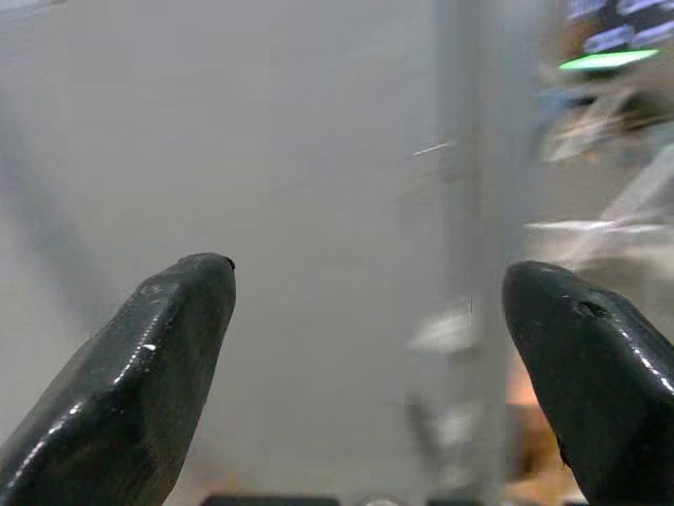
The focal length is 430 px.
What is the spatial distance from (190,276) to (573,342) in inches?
2.75

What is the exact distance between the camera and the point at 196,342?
0.248 feet

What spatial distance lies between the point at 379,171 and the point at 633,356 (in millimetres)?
224

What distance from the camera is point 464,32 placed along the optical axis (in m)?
0.216

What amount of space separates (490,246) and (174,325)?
0.243 m

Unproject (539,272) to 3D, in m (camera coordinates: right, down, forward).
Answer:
(0.043, 0.004, 0.091)

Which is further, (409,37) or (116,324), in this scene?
(409,37)

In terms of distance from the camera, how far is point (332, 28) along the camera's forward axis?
0.785 feet

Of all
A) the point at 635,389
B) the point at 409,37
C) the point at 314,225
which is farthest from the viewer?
the point at 314,225

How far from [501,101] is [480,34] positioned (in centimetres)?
3.6

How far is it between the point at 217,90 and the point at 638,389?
0.290 meters

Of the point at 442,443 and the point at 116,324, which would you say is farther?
the point at 442,443

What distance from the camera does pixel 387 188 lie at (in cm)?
28.0

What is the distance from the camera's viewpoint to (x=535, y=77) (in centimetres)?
21.7

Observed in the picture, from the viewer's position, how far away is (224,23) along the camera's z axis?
0.261 m

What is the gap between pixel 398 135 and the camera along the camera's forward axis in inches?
10.15

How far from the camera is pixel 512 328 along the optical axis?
103 mm

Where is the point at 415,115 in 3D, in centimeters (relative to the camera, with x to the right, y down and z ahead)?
(4.4, -7.9, 24.7)

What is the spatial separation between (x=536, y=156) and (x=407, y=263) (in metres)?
0.111

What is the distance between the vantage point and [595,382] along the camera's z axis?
69 millimetres

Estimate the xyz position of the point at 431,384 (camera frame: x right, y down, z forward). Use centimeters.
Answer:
(7.8, 11.3, 36.6)

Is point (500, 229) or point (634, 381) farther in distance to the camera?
point (500, 229)

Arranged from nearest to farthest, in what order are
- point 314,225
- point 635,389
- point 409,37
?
1. point 635,389
2. point 409,37
3. point 314,225
